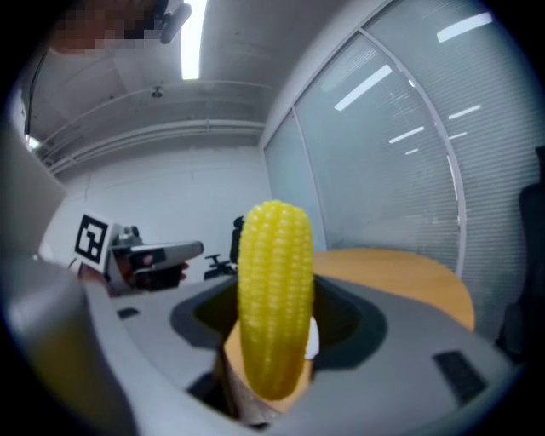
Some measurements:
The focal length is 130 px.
How far back from the lens is pixel column 377, row 257?
Answer:
Roughly 0.62 m
How far back from the lens is pixel column 289, row 177?
Answer:
Roughly 1.67 m
How far back from the lens is pixel column 283, row 323?
Answer:
Roughly 0.08 m
How far back from the lens is pixel column 316, row 142?
Answer:
Roughly 1.11 m
How far back from the lens is pixel column 242, row 152?
Answer:
Roughly 2.32 m
How far back from the lens is pixel column 314, row 236?
Answer:
Roughly 1.40 m
